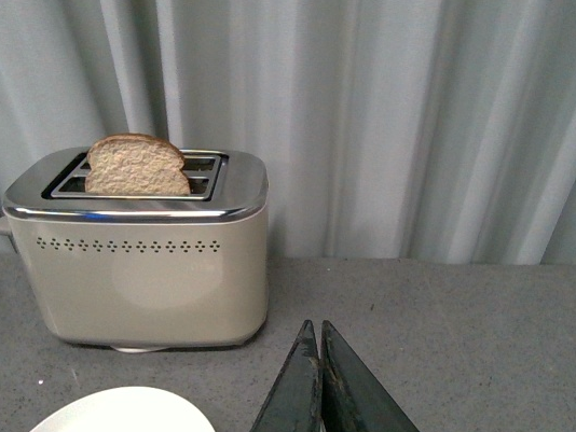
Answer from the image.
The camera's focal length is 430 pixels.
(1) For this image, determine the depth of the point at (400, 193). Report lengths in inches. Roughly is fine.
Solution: 23 in, roughly.
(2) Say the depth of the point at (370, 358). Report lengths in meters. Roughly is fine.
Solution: Its depth is about 0.47 m.
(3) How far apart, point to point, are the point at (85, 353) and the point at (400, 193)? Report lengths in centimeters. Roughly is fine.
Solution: Estimated: 44 cm.
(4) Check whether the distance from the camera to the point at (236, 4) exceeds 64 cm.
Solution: no
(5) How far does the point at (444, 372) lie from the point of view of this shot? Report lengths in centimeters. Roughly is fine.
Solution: About 46 cm from the camera.
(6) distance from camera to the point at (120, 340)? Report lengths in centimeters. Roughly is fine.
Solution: Roughly 45 cm from the viewpoint.
